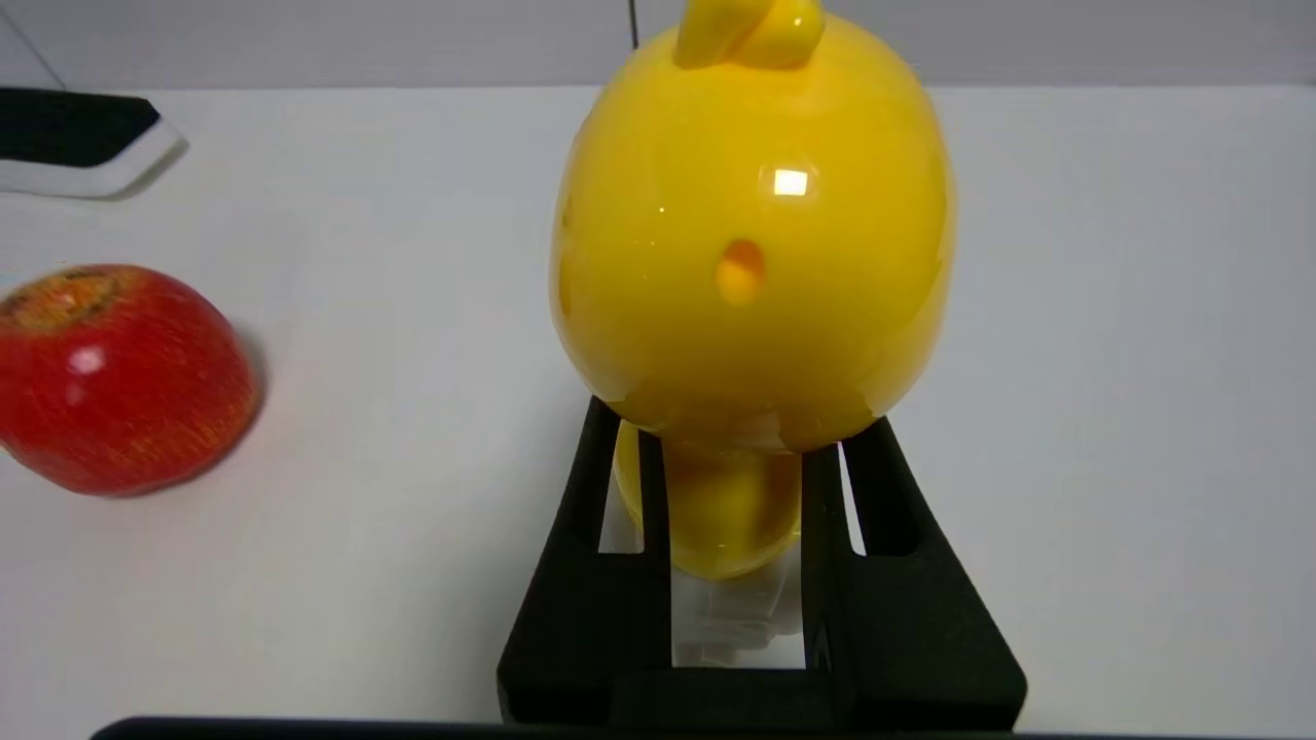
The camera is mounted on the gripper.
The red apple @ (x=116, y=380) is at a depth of 22.1 cm.
